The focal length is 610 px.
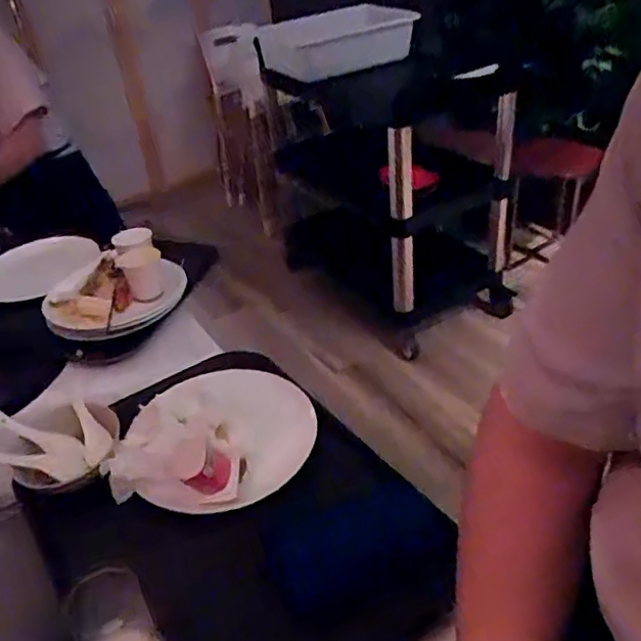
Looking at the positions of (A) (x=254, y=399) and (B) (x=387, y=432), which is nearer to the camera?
(A) (x=254, y=399)

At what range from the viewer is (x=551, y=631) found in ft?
1.267

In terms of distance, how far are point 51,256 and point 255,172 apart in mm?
902

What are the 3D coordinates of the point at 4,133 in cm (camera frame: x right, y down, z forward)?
(-72.9, -43.2, 137.6)

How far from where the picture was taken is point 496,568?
39.4cm

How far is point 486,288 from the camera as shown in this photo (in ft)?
7.492

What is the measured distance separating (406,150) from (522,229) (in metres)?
1.002

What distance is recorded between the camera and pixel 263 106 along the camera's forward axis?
2.213m

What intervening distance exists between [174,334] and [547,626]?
0.767 metres

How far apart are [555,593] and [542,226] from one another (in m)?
2.494

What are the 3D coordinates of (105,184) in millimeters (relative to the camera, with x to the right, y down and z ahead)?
(-615, -390, 1718)

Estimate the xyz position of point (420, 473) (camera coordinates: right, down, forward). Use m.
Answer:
(0.359, 0.552, 2.208)

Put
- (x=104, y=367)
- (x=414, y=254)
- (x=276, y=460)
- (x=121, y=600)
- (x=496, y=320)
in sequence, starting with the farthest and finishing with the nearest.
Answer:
(x=496, y=320)
(x=414, y=254)
(x=104, y=367)
(x=276, y=460)
(x=121, y=600)

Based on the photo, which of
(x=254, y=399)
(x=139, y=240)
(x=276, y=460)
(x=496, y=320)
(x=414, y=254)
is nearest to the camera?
(x=276, y=460)

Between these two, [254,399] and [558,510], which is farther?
[254,399]

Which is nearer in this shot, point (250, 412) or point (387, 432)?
point (250, 412)

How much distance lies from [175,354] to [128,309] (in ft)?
0.359

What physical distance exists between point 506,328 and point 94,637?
209.3 centimetres

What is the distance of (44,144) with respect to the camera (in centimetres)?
133.2

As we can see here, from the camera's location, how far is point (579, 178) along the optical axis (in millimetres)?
2549

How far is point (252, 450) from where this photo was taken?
73.4cm

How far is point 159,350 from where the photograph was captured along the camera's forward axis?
3.316 ft

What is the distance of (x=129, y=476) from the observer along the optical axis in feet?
2.249
